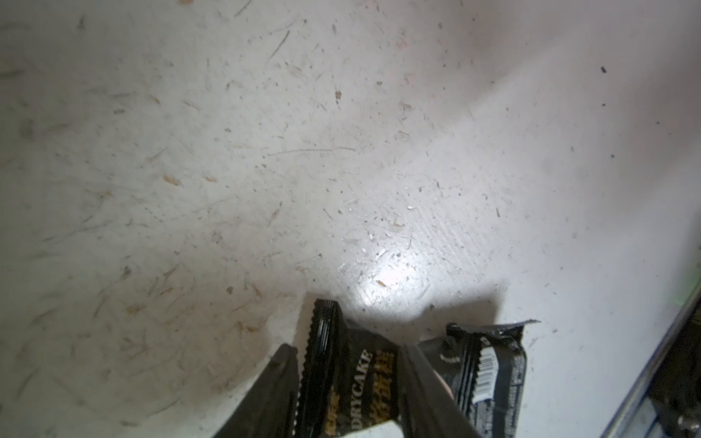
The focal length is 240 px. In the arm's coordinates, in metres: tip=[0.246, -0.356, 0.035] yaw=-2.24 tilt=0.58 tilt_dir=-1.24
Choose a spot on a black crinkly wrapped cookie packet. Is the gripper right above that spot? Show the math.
Black crinkly wrapped cookie packet: pixel (352, 379)
Going straight down, the gripper lands at: (344, 347)
Offset right in the picture ≈ 0.002 m
Offset up in the picture ≈ -0.011 m
Picture right, in the arm's axes = (cos(yaw), sin(yaw)) = (cos(-2.24), sin(-2.24)) = (-0.620, -0.784)
Picture up, in the arm's axes = (-sin(yaw), cos(yaw)) = (0.784, -0.620)
Move = offset right · picture right + offset up · picture up = 0.002 · (-0.620, -0.784) + (-0.011) · (0.784, -0.620) = (-0.010, 0.005) m
Target = tip + move = (0.246, -0.356) + (-0.010, 0.005) = (0.236, -0.351) m
Length of the move = √((-0.010)² + 0.005²) = 0.011 m
Lined up (within 0.02 m)? 0.011 < 0.02, so yes
